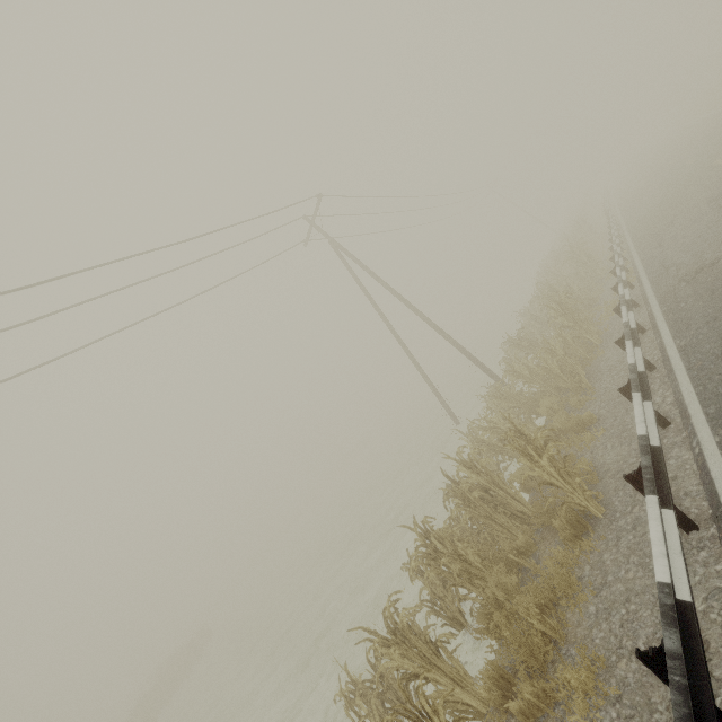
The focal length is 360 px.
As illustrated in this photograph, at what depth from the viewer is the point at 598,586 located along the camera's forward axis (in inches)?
177

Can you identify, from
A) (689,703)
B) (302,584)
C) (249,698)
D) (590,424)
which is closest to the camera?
(689,703)

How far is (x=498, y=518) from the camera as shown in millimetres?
6621

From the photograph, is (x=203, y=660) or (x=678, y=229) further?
(x=203, y=660)

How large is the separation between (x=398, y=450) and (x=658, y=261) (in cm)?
2502

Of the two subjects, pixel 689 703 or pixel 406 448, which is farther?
pixel 406 448

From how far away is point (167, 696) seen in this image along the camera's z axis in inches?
1097

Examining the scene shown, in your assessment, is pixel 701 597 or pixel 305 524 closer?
pixel 701 597

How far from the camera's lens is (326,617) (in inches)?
582

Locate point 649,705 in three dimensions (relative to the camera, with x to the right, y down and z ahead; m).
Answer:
(2.55, 3.04, 3.19)

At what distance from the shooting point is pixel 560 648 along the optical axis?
4305 millimetres

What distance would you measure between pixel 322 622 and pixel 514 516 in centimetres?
1193

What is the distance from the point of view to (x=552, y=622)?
4363 mm

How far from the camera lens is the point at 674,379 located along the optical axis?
616 centimetres

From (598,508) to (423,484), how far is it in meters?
12.8

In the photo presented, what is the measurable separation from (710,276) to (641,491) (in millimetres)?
6322

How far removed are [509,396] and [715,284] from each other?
530cm

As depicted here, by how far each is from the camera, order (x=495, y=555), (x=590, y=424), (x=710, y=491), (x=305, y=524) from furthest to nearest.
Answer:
(x=305, y=524) > (x=590, y=424) > (x=495, y=555) > (x=710, y=491)

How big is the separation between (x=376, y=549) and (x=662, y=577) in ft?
48.7

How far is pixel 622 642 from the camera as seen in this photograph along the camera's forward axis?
3773 millimetres

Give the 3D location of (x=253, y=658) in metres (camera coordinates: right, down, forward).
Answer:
(-5.65, 15.58, 18.92)

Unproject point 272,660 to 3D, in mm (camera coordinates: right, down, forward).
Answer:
(-3982, 13469, 16234)
